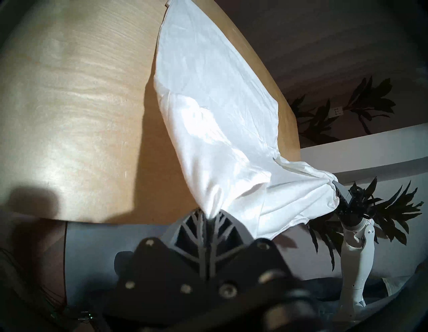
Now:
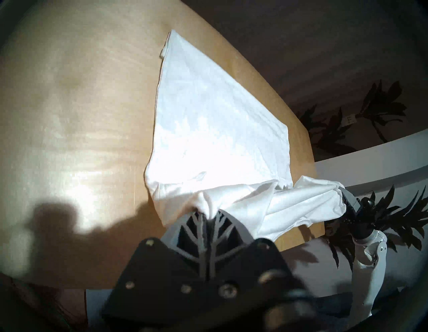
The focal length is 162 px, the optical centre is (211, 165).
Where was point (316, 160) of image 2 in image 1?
[301, 147]
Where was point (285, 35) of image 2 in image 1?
[282, 20]
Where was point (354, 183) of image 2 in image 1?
[337, 170]
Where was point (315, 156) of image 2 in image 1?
[301, 144]
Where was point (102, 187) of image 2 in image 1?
[90, 112]
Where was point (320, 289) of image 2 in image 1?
[299, 273]
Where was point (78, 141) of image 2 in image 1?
[72, 63]
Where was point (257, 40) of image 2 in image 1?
[254, 21]
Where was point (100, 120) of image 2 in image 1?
[96, 48]
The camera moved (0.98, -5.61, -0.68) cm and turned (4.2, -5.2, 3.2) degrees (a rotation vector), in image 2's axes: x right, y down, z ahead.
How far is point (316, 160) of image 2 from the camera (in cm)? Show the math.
Same point in image 1: (301, 147)
Lens distortion: too large to triangulate
Estimated depth ≈ 138.8 cm
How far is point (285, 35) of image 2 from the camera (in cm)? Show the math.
Same point in image 1: (282, 20)
Lens distortion: too large to triangulate
Estimated depth ≈ 85.8 cm
